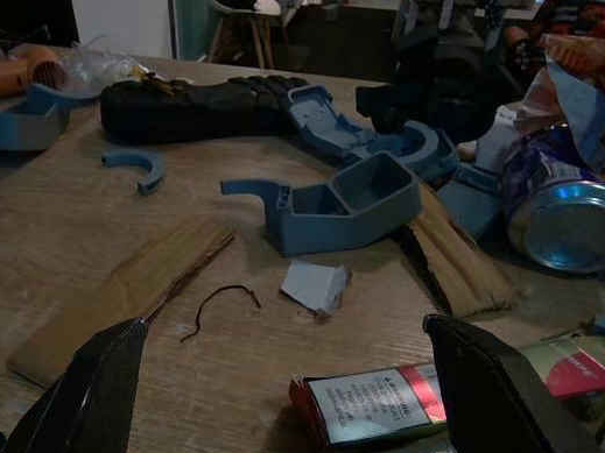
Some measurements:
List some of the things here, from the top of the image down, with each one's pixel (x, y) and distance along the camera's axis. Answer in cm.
blue plastic part: [311, 110]; 44.1 cm
black pouch: [175, 111]; 42.0 cm
blue plastic part: [153, 162]; 39.3 cm
blue plastic part: [370, 198]; 33.9 cm
blue plastic part: [476, 211]; 33.0 cm
cardboard piece: [463, 280]; 28.4 cm
cardboard piece: [139, 287]; 27.5 cm

